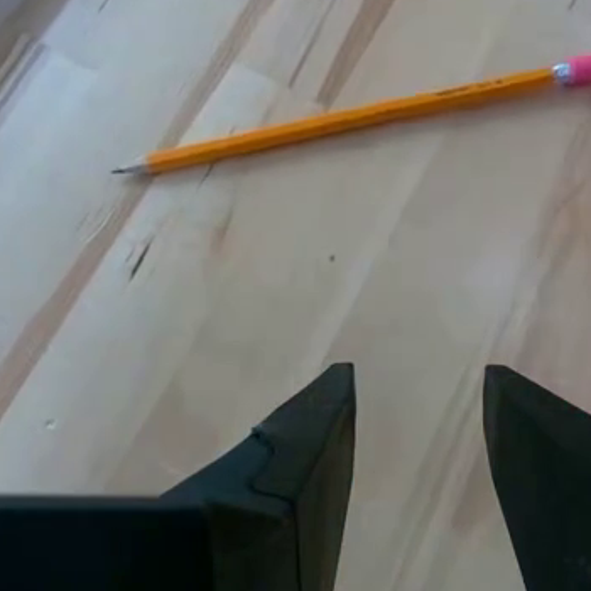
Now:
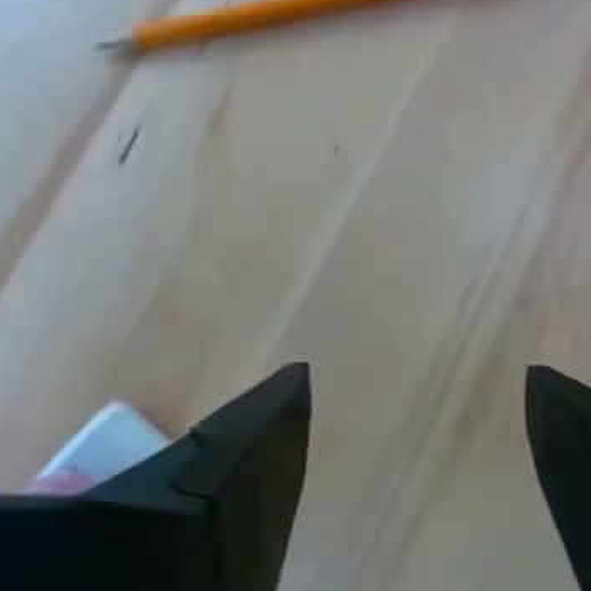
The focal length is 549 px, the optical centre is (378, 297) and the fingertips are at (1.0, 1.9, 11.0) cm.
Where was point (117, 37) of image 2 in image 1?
[131, 164]
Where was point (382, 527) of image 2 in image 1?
out of view
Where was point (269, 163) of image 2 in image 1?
[269, 272]
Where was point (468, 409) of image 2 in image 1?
[463, 504]
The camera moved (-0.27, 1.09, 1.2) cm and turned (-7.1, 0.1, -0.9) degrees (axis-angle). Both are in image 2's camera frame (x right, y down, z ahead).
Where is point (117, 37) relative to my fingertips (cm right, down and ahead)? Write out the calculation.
Match in image 1: (131, 164)
Lens distortion: small
Without the rotation = (131, 164) rotated by (7.1, -0.1, 0.9) degrees = (123, 85)
Disparity in y = 85 - 37 = 48 px
Pixels from centre = 85 - 297 = -212 px
Depth = (focal length × move down - pixels from centre × move ahead) / disparity = (549 × 1.09 - (-212) × 1.2) / 48 = (598.41 - (-254.4)) / 48 = 852.81 / 48 = 17.8 cm
Right of the camera ≈ -8.6 cm
Down from the camera ≈ -8.5 cm
Offset = (right, down, depth) - fingertips = (-8.6, -8.5, 17.8) - (1.0, 1.9, 11.0) = (-9.6, -10.4, 6.8) cm
Between the fingers? no
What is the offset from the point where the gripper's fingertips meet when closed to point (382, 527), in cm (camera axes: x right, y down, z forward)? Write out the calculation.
Match in image 1: out of view, so can't triangulate
Estimated depth ≈ 17.2 cm
Right of the camera = (x - centre x) × depth / focal length = (382 - 378) × 17.2 / 549 = 0.1 cm
Down from the camera = (y - centre y) × depth / focal length = (527 - 297) × 17.2 / 549 = 7.2 cm
Offset = (right, down, depth) - fingertips = (0.1, 7.2, 17.2) - (1.0, 1.9, 11.0) = (-0.9, 5.3, 6.2) cm
Between the fingers? no
